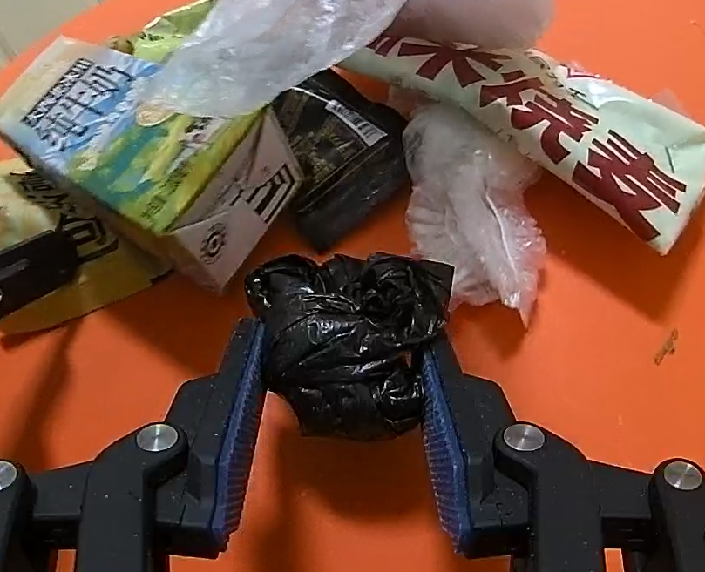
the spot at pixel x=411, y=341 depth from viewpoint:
0.110 m.
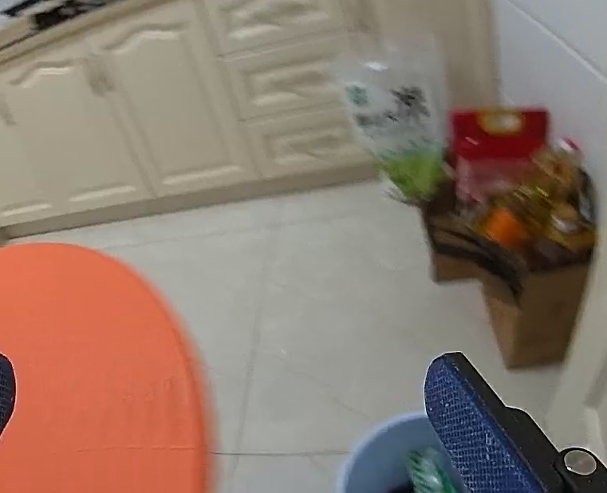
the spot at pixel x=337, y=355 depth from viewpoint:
1.158 m.
